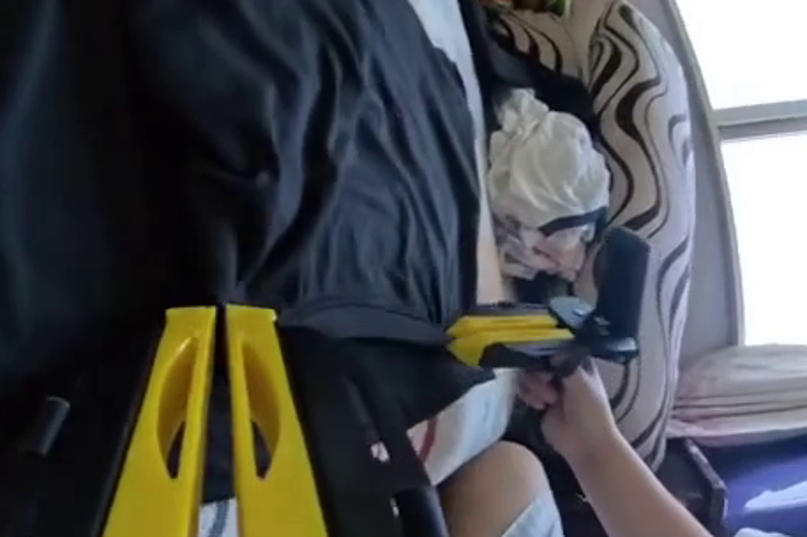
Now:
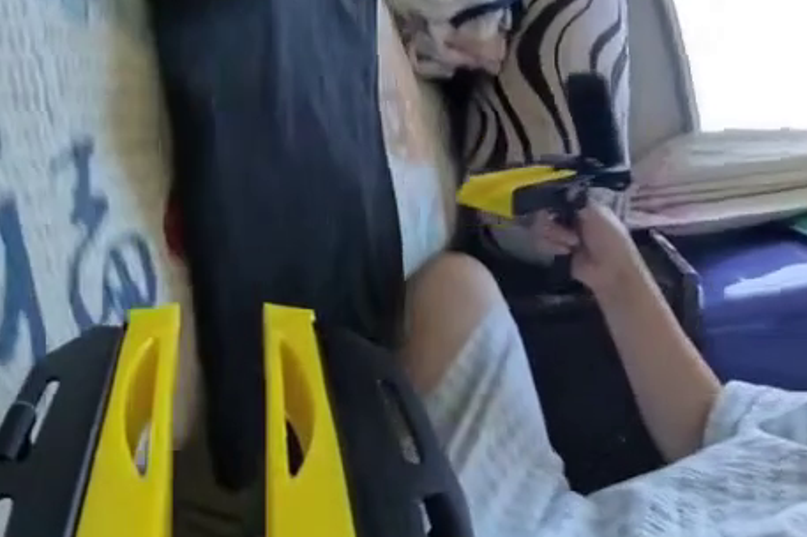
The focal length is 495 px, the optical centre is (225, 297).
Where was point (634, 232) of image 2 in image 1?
[670, 438]
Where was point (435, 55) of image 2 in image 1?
[521, 258]
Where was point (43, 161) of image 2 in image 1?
hidden
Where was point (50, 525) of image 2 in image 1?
on the gripper
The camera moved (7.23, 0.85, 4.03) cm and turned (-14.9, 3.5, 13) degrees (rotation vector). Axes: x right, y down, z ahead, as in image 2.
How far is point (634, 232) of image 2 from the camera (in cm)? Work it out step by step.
Same point in image 1: (670, 438)
Lens distortion: too large to triangulate
Estimated depth ≈ 80.2 cm
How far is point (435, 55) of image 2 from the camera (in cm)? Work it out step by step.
Same point in image 1: (521, 258)
Lens distortion: too large to triangulate
Estimated depth ≈ 60.6 cm
